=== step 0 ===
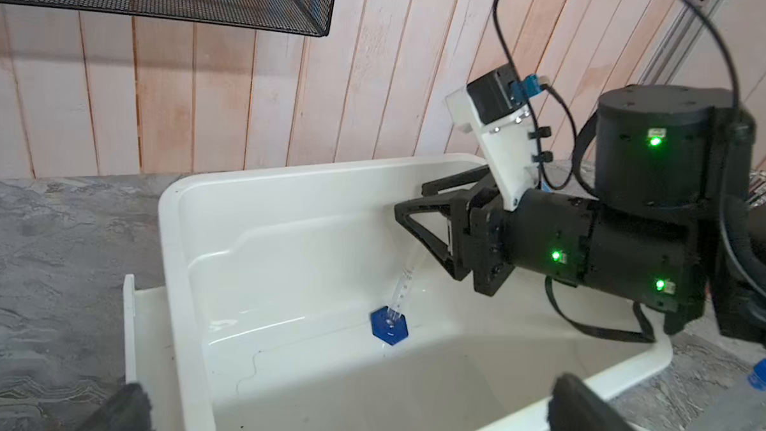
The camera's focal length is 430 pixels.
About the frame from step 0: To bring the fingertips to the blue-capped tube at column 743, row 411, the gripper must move 306 millimetres to the right, 223 millimetres down and 147 millimetres forward.
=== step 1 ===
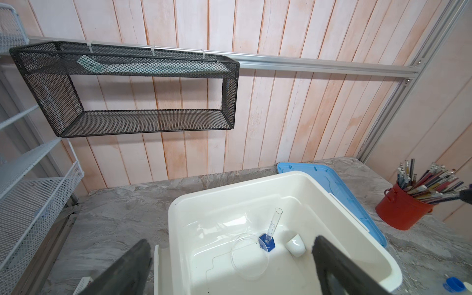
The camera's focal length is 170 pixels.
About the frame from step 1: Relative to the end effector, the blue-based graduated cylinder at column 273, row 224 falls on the right.
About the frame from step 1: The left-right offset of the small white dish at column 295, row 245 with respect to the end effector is 163 millimetres to the right.
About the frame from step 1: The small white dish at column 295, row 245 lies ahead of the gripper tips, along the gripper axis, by 203 millimetres.
